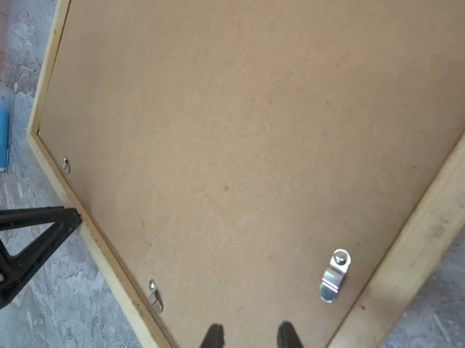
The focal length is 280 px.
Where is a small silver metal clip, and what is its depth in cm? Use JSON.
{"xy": [335, 272], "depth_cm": 12.6}
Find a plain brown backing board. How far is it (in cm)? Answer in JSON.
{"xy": [373, 35], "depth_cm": 12.0}
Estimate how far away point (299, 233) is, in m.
0.14
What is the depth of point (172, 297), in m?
0.19
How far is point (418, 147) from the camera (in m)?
0.11
